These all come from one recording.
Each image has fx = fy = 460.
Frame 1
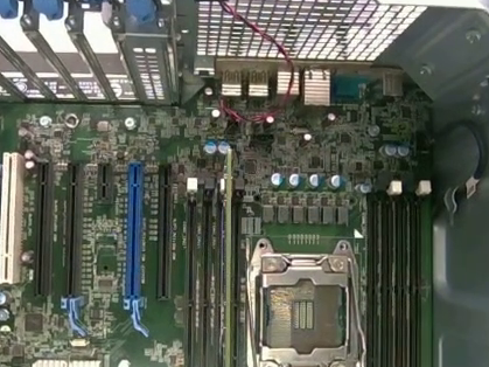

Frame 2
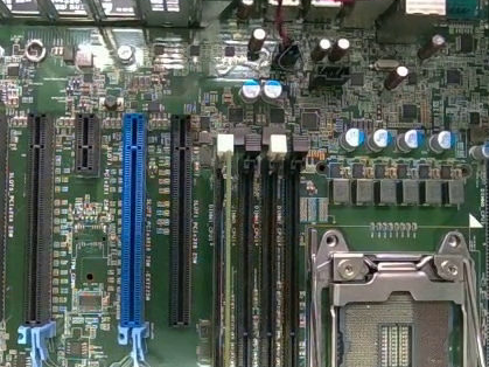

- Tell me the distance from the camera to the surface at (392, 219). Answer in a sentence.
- It's roughly 216 mm from the lens.
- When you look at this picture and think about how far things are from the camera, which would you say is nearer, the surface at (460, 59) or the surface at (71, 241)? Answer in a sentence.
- That would be the surface at (71, 241).
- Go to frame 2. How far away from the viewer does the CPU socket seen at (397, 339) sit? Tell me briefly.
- Around 207 mm.
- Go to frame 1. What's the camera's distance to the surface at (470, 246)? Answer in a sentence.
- It's roughly 293 mm from the lens.
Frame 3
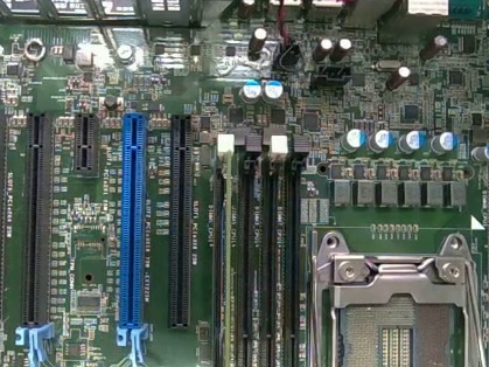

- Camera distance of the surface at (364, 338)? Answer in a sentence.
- That's 203 mm.
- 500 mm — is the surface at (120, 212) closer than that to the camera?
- Yes
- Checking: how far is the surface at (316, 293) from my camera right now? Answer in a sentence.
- Its depth is about 204 mm.
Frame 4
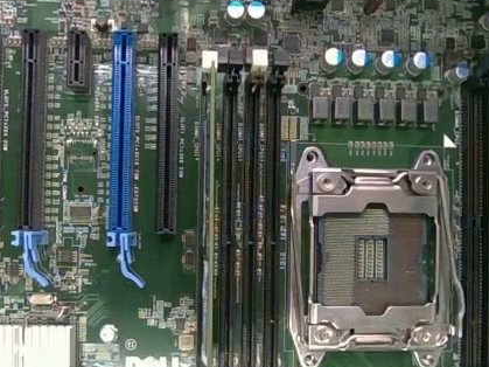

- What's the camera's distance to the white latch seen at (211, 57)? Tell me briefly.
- Somewhere near 203 mm.
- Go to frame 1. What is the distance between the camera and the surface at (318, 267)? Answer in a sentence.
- I'd estimate 314 mm.
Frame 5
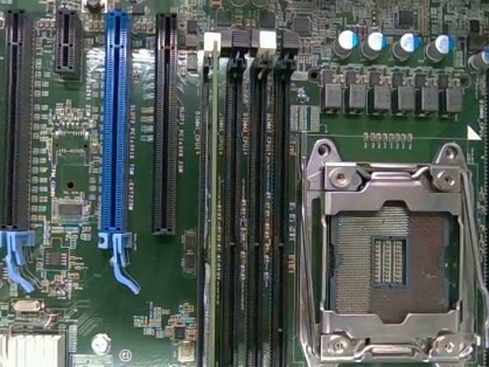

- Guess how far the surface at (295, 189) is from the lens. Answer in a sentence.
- That's 201 mm.
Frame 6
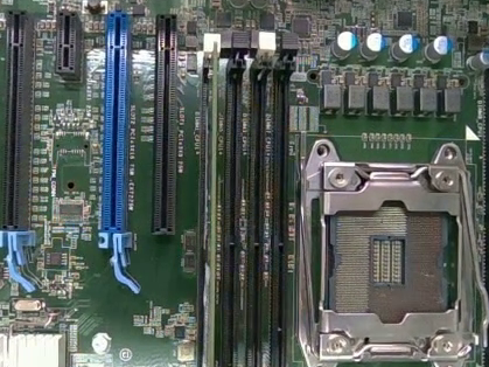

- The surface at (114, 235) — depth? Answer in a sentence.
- I'd say 178 mm.
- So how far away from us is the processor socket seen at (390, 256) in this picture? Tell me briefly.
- Somewhere near 203 mm.
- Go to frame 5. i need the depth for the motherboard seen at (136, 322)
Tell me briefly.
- Around 188 mm.
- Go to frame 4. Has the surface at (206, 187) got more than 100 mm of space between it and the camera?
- Yes
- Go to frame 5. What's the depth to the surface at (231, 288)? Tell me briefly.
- 193 mm or so.
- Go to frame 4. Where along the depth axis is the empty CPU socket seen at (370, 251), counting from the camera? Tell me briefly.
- Approximately 221 mm.
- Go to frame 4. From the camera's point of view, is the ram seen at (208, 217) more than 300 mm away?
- No
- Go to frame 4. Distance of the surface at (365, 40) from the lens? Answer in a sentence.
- I'd say 234 mm.
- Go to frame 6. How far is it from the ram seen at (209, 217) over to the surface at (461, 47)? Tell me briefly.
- Around 137 mm.
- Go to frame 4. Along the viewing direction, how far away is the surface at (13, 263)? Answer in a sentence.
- The surface at (13, 263) sits about 202 mm away.
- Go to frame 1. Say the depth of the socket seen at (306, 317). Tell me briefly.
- Roughly 310 mm from the viewpoint.
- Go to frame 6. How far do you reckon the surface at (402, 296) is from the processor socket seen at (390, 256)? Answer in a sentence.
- It comes to 18 mm.
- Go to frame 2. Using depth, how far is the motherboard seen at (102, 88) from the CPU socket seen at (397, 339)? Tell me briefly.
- Roughly 175 mm.
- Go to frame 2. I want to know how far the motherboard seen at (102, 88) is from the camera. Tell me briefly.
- Somewhere near 208 mm.
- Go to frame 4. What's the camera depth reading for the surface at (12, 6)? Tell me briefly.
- Roughly 215 mm.
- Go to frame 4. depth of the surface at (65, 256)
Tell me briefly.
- Close to 205 mm.
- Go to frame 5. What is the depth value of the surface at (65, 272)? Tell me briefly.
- 186 mm.
